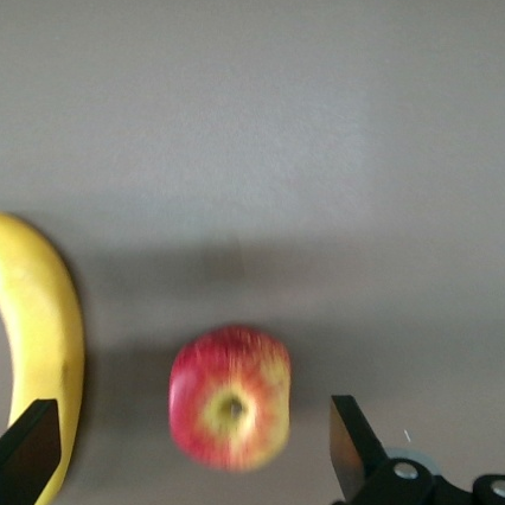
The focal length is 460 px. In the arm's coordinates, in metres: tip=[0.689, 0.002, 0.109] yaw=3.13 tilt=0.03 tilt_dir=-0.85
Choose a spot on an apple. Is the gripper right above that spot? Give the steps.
Apple: at (229, 376)
Spot straight below the gripper: (214, 322)
Offset right in the picture ≈ 0.010 m
Offset up in the picture ≈ -0.018 m
Picture right, in the arm's axes = (cos(yaw), sin(yaw)) = (cos(3.13), sin(3.13)) = (-1.000, 0.012)
Picture up, in the arm's axes = (-sin(yaw), cos(yaw)) = (-0.012, -1.000)
Move = offset right × picture right + offset up × picture up = 0.010 × (-1.000, 0.012) + (-0.018) × (-0.012, -1.000) = (-0.010, 0.018) m
Goal = tip + move = (0.689, 0.002) + (-0.010, 0.018) = (0.679, 0.020) m
Length of the move = √((-0.010)² + 0.018²) = 0.021 m
Lined up (within 0.02 m)? 0.021 ≥ 0.02, so no
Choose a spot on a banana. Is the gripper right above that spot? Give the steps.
Banana: at (11, 257)
Spot straight below the gripper: (214, 322)
Offset right in the picture ≈ -0.115 m
Offset up in the picture ≈ 0.045 m
Picture right, in the arm's axes = (cos(yaw), sin(yaw)) = (cos(3.13), sin(3.13)) = (-1.000, 0.012)
Picture up, in the arm's axes = (-sin(yaw), cos(yaw)) = (-0.012, -1.000)
Move = offset right × picture right + offset up × picture up = -0.115 × (-1.000, 0.012) + 0.045 × (-0.012, -1.000) = (0.114, -0.046) m
Goal = tip + move = (0.689, 0.002) + (0.114, -0.046) = (0.803, -0.044) m
Length of the move = √(0.114² + (-0.046)²) = 0.123 m
Lined up (within 0.02 m)? 0.123 ≥ 0.02, so no
